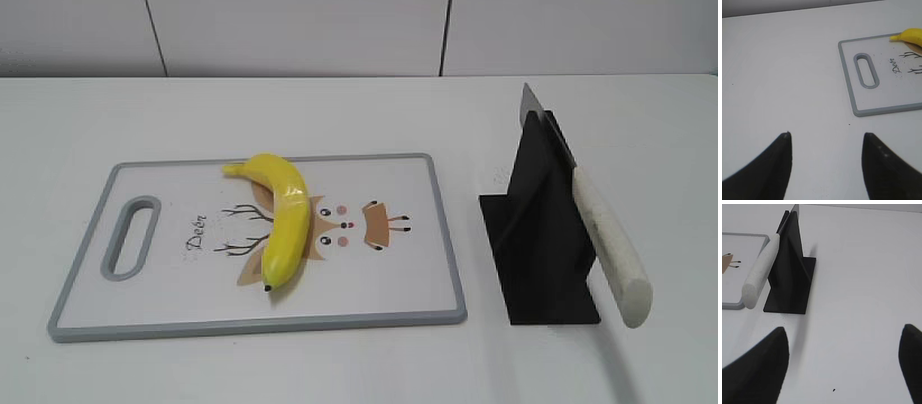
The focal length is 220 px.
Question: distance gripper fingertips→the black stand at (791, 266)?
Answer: The black stand at (791, 266) lies roughly 12.0 inches from the fingertips.

